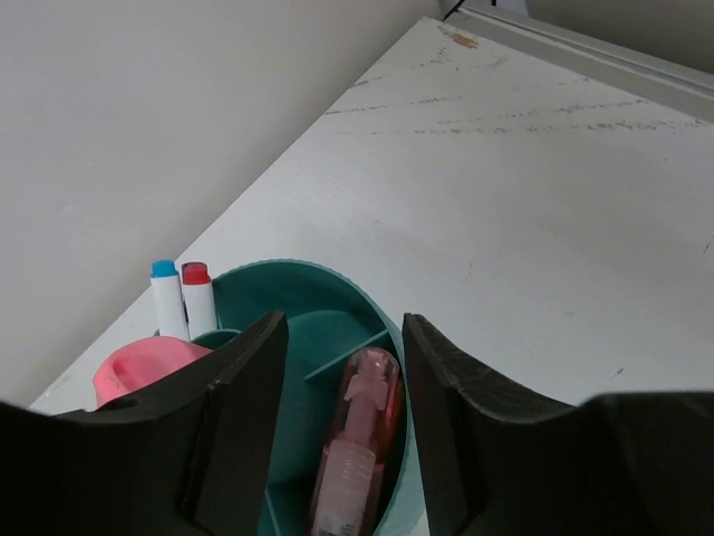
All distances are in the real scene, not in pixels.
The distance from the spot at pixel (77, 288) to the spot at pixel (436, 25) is 38 centimeters.
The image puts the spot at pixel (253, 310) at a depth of 25 centimeters.
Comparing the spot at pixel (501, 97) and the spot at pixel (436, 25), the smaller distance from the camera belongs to the spot at pixel (501, 97).
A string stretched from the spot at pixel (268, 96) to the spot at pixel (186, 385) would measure 34 centimeters.
